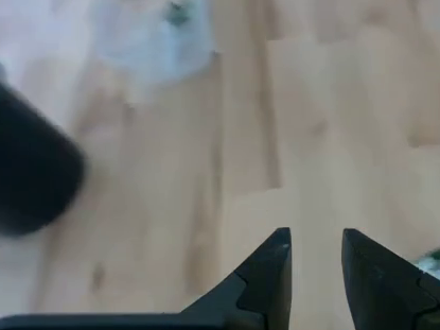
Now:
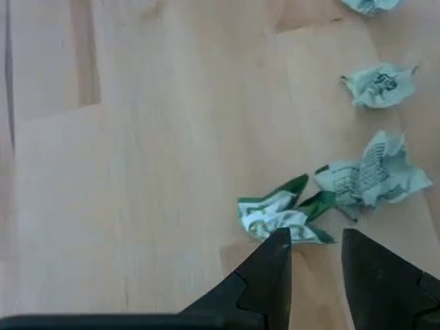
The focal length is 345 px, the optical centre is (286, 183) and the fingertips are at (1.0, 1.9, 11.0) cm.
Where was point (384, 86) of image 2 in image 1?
out of view
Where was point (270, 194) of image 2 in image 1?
[420, 259]
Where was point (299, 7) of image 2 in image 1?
[426, 131]
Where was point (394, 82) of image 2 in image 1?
out of view
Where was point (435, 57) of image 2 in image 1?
out of view
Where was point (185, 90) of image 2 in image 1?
[343, 183]
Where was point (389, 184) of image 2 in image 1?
out of view
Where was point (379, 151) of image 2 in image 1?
out of view
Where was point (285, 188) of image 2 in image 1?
[431, 256]
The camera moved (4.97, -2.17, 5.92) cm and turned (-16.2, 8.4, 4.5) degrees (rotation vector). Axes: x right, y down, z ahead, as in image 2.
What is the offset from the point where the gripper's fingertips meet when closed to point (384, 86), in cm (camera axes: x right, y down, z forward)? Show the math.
Same point in image 1: out of view, so can't triangulate
Depth by eye ≈ 13.5 cm
Right of the camera = (x - centre x) · depth / focal length = (384 - 286) · 13.5 / 345 = 3.8 cm
Down from the camera = (y - centre y) · depth / focal length = (86 - 183) · 13.5 / 345 = -3.8 cm
From the fingertips = (right, down, depth) - fingertips = (3.8, -3.8, 13.5) - (1.0, 1.9, 11.0) = (2.8, -5.7, 2.5) cm
Between the fingers? no
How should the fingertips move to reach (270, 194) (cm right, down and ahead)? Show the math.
Same point in image 1: (420, 259)
Lens distortion: small
With the camera's turn undone = (420, 259) rotated by (16.2, -8.4, -4.5) degrees = (364, 151)
Parallax in x = 364 - 270 = 94 px
Pixels from centre = 364 - 286 = 78 px
Depth = (focal length · move right - pixels from centre · move ahead) / parallax = (345 · 4.97 - 78 · 5.92) / 94 = (1714.65 - 461.76) / 94 = 1252.89 / 94 = 13.3 cm
Right of the camera = (x - centre x) · depth / focal length = (270 - 286) · 13.3 / 345 = -0.6 cm
Down from the camera = (y - centre y) · depth / focal length = (194 - 183) · 13.3 / 345 = 0.4 cm
From the fingertips = (right, down, depth) - fingertips = (-0.6, 0.4, 13.3) - (1.0, 1.9, 11.0) = (-1.6, -1.5, 2.3) cm
Between the fingers? no
